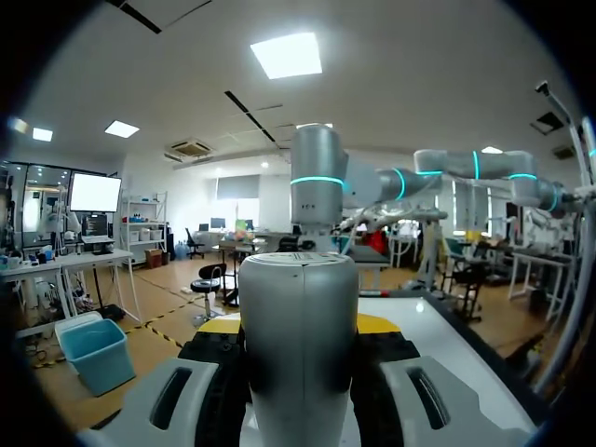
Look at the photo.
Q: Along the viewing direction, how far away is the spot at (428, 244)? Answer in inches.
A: Approximately 79.0 in.
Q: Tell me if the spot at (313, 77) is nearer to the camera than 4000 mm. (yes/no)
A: Yes.
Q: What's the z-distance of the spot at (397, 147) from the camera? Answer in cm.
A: The spot at (397, 147) sits about 339.7 cm away.
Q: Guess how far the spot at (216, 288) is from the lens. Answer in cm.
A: Close to 166.4 cm.
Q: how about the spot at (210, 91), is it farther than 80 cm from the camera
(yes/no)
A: Yes.
